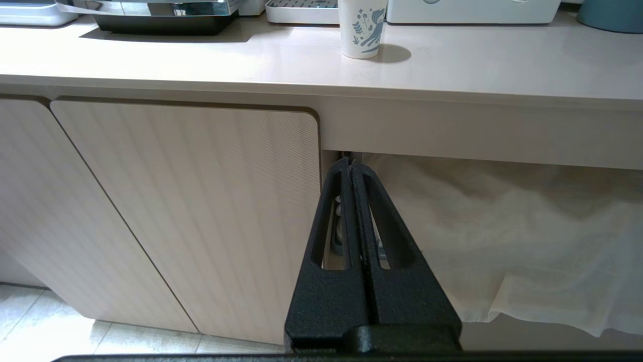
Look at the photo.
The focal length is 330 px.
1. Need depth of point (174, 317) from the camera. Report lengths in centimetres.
Approximately 96 cm.
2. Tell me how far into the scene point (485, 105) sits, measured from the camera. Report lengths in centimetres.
Approximately 40 cm.
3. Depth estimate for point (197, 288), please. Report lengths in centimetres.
Point (197, 288) sits about 81 cm away.
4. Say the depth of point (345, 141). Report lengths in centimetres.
47 cm or so.
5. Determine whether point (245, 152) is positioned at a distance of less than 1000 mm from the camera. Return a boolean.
true
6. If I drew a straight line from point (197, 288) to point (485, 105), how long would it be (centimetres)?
Just about 75 cm.
